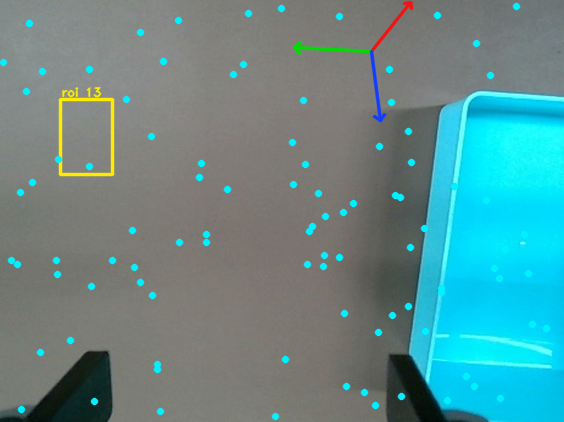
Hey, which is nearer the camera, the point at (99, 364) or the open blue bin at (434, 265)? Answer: The point at (99, 364)
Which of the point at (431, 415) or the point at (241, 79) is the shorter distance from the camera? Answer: The point at (431, 415)
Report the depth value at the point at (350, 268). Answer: Roughly 542mm
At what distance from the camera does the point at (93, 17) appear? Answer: Roughly 494mm
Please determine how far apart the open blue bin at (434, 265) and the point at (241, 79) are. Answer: Roughly 278mm
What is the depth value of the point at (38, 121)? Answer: Roughly 518mm
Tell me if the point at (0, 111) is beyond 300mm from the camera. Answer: Yes
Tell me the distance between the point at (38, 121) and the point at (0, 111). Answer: Roughly 43mm
